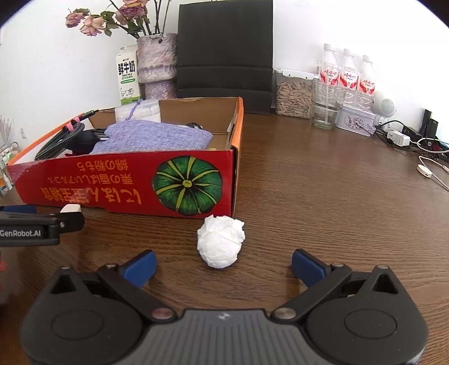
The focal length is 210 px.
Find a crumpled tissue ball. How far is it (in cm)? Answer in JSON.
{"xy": [220, 241], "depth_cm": 14.8}
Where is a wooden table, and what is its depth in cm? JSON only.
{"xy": [323, 196], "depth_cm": 22.6}
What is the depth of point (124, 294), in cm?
6.3
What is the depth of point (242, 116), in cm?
22.6
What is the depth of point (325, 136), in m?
0.395
